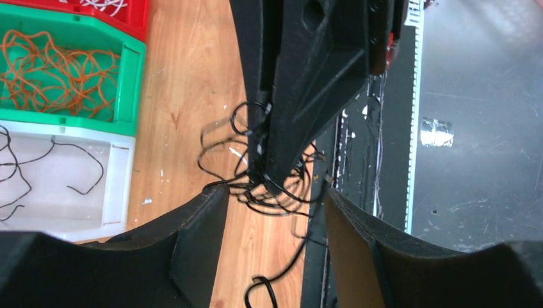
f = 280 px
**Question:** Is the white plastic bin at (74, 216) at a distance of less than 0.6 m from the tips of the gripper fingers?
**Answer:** Yes.

